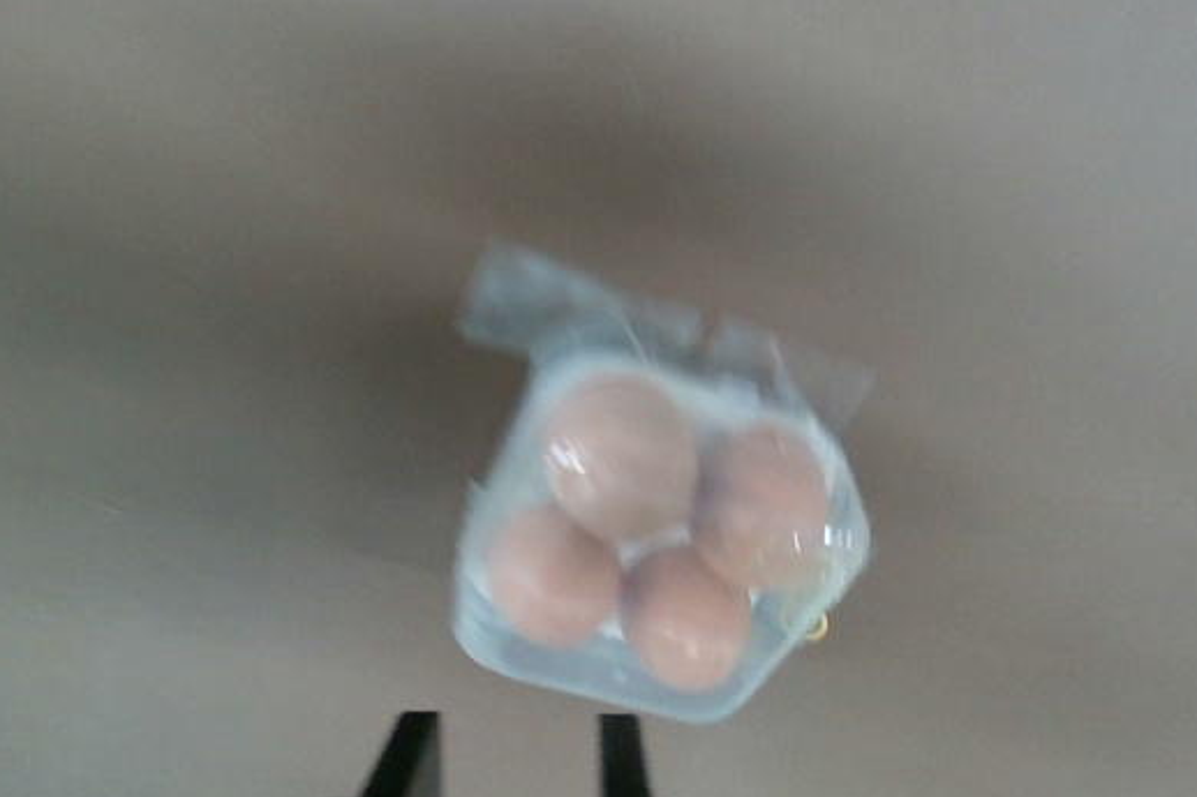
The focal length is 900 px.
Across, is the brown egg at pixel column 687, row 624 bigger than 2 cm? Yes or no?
Yes

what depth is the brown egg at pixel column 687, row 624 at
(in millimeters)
277 mm

